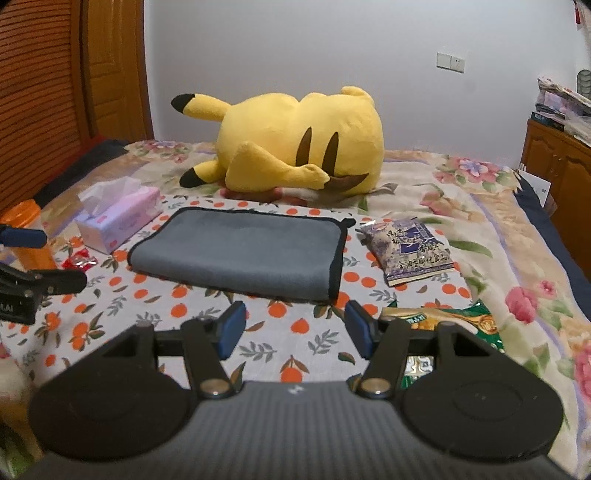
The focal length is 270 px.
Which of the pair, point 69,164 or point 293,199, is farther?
point 69,164

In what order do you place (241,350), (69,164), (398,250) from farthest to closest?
(69,164)
(398,250)
(241,350)

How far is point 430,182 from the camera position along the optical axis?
67.8cm

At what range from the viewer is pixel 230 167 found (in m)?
0.530

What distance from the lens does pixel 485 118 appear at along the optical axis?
4.043 feet

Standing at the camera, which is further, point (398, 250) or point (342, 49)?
point (342, 49)

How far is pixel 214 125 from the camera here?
1672 mm

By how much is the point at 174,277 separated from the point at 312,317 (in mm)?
190

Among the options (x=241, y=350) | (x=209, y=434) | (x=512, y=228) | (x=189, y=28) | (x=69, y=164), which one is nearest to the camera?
(x=209, y=434)

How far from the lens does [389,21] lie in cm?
108.1

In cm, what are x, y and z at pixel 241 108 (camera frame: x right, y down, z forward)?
(-12.6, -30.5, 56.2)

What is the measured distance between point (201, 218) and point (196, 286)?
167mm

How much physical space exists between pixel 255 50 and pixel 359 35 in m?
0.625

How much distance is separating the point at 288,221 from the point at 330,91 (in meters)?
1.284

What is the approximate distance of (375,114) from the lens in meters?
0.525

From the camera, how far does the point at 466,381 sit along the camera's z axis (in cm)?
5.0

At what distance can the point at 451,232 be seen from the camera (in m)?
0.474

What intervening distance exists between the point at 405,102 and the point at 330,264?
1418 mm

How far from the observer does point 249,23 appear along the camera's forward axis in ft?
4.051

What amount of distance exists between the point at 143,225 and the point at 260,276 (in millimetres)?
288

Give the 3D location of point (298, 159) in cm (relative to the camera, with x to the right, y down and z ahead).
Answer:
(0.3, -17.6, 56.1)

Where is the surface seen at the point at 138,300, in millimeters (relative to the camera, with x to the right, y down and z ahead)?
(-207, 75, 310)

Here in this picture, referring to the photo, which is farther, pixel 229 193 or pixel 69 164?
pixel 69 164
